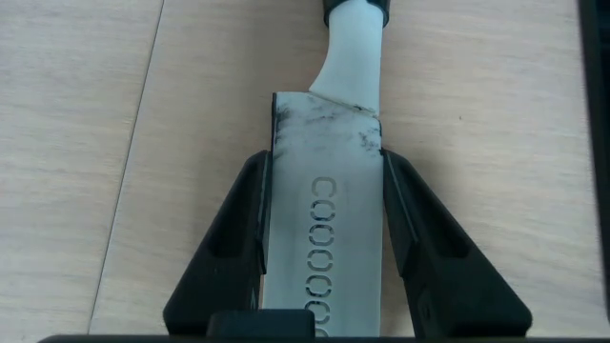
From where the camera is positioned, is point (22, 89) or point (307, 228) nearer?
point (307, 228)

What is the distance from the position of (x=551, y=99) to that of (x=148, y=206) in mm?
192

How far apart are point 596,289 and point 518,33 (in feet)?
0.398

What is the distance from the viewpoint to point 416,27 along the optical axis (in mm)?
154

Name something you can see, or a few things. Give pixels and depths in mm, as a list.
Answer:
- knife (324,219): 116 mm
- counter (77,143): 142 mm

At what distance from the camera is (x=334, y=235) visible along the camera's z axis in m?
0.114

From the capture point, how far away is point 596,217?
13.1cm

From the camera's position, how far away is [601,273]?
0.127 meters

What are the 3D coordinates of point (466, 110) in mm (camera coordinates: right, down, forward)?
(76, -29, 143)

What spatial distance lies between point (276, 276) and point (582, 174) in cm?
14.1

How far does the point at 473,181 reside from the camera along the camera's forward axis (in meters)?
0.136

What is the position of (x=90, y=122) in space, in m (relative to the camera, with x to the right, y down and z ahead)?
(-0.100, -0.024, 0.145)

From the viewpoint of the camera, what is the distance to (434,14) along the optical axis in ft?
0.511

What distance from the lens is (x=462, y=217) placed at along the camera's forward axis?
132 millimetres

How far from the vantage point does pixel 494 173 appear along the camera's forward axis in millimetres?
136

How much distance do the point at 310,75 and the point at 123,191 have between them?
0.100 m
